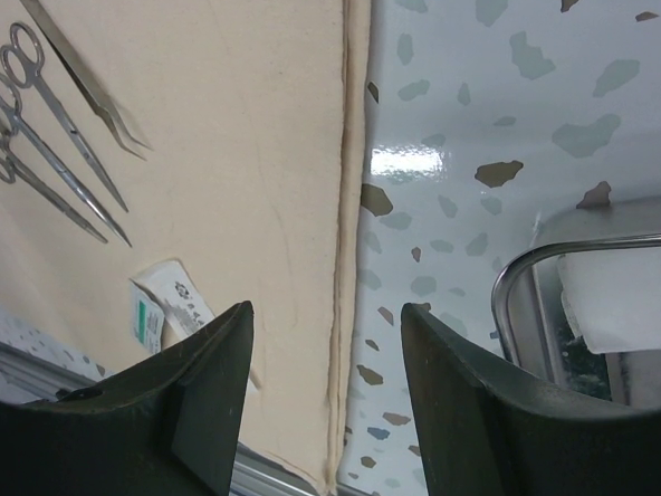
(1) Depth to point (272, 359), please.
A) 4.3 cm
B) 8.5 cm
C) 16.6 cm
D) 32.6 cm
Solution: D
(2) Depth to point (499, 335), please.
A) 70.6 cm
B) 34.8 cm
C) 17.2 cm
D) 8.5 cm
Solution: C
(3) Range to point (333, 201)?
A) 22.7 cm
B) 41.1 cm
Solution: A
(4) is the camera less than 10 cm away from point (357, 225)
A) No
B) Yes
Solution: A
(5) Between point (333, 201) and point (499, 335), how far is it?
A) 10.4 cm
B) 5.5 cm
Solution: A
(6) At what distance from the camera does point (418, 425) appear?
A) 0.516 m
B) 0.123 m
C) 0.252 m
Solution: B
